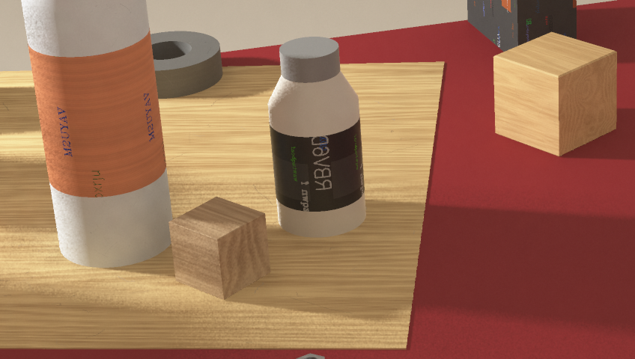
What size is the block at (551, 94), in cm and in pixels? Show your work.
Actual size ~ 6.9 cm
Edge pixels: (494, 94), (616, 94)
Apparent size = 616 - 494 = 122 px
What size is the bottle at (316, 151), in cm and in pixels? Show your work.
Actual size ~ 10.3 cm
Edge pixels: (308, 36), (323, 236)
Apparent size = sqrt((323 - 308)**2 + (236 - 36)**2) = 201 px
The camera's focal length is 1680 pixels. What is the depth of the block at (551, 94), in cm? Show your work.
Distance = focal length * actual size / apparent size = 1680 * 6.9 / 122 = 95.0 cm
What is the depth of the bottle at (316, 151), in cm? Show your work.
Distance = focal length * actual size / apparent size = 1680 * 10.3 / 201 = 86.1 cm
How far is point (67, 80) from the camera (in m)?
0.809
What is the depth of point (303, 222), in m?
0.864
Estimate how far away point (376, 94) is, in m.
1.030
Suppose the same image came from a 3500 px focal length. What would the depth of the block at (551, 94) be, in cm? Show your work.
Distance = focal length * actual size / apparent size = 3500 * 6.9 / 122 = 198.0 cm
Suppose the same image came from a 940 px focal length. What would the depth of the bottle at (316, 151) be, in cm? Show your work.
Distance = focal length * actual size / apparent size = 940 * 10.3 / 201 = 48.2 cm
